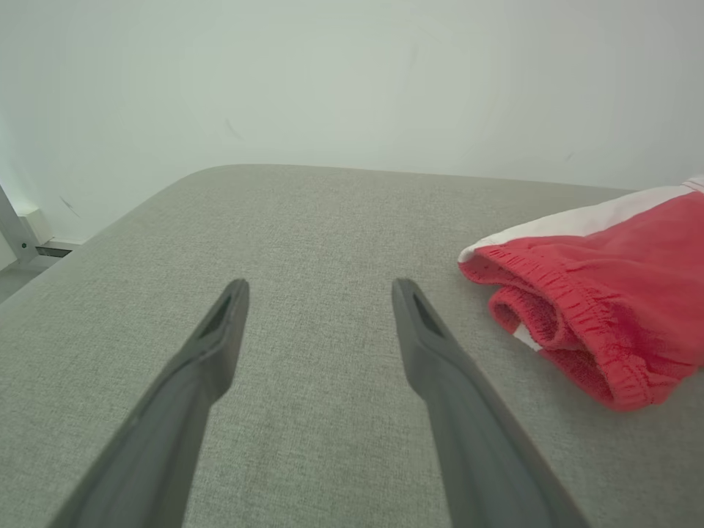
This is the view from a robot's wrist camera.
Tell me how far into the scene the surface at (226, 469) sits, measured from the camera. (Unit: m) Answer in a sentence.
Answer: The camera sees the surface at (226, 469) at a depth of 0.175 m.
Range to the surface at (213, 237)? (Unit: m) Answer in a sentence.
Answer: The surface at (213, 237) lies at roughly 0.343 m from the camera.
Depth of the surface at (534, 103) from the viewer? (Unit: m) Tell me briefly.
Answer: The surface at (534, 103) sits 0.586 m from the camera.
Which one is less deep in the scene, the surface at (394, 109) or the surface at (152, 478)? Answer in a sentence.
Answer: For the surface at (394, 109) versus the surface at (152, 478), closer to the camera is the surface at (152, 478).
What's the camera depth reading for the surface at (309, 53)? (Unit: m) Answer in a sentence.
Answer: The camera sees the surface at (309, 53) at a depth of 0.577 m.
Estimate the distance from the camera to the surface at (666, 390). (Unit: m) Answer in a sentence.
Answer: Looking through the camera, the surface at (666, 390) is about 0.177 m away.
